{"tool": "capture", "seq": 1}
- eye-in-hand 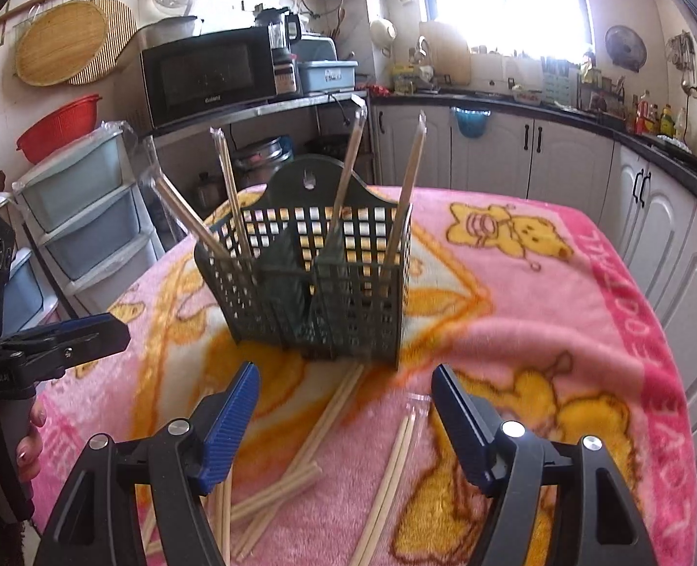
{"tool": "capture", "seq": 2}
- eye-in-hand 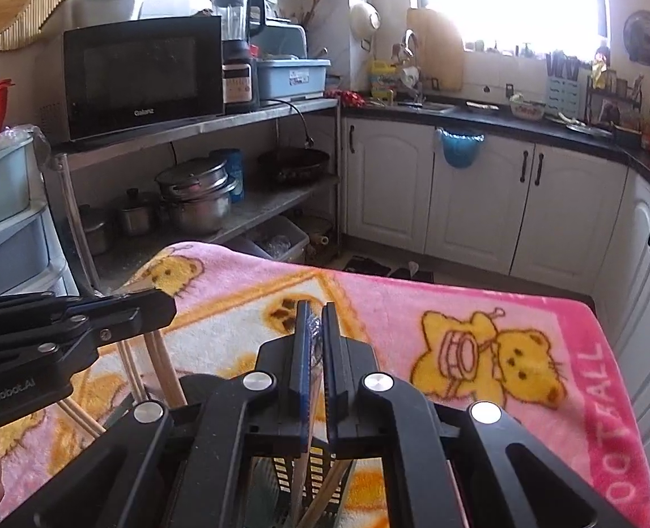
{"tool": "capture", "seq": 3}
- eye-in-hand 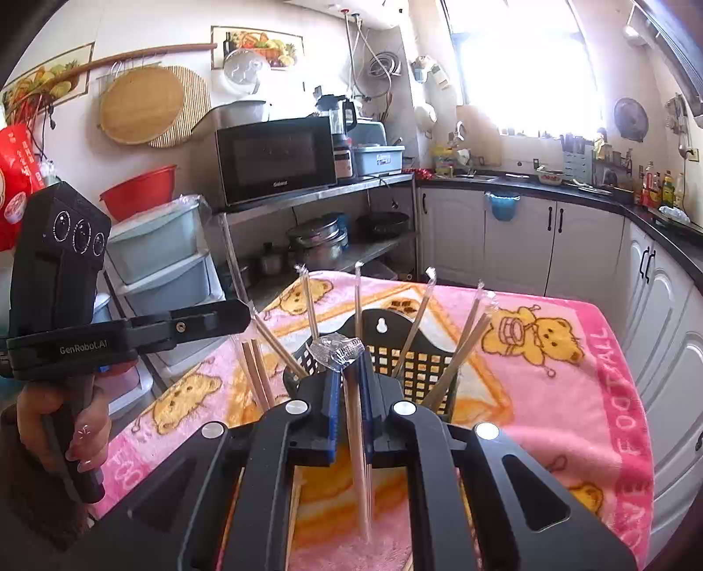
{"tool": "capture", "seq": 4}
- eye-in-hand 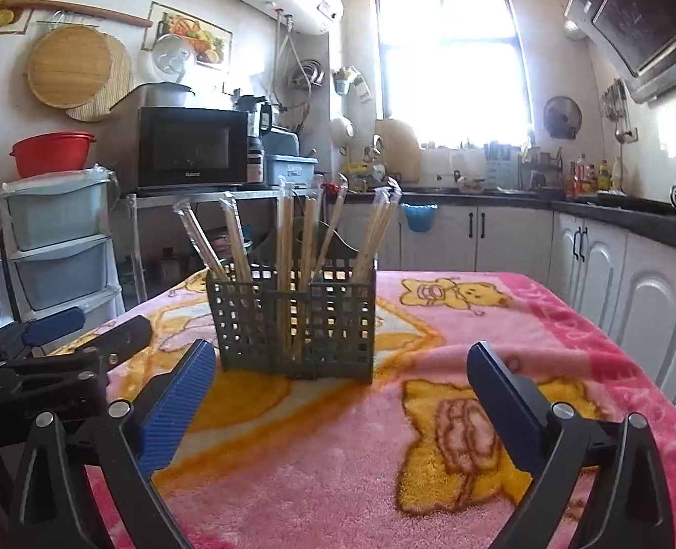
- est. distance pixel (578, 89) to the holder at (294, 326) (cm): 235
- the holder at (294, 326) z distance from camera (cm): 31
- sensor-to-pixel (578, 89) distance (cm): 133
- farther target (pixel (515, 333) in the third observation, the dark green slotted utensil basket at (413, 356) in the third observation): pixel (515, 333) in the third observation
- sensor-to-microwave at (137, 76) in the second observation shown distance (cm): 61
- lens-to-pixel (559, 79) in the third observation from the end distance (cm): 126
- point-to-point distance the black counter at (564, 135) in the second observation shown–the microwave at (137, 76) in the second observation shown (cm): 141
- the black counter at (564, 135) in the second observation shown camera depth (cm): 103
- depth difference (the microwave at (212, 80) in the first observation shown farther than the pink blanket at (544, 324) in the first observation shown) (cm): 39
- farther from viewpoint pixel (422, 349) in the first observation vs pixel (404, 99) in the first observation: pixel (404, 99) in the first observation
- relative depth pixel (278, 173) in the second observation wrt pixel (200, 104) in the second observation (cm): 58
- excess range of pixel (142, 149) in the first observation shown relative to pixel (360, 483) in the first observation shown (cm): 46
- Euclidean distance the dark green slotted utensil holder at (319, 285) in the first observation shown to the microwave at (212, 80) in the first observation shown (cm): 81
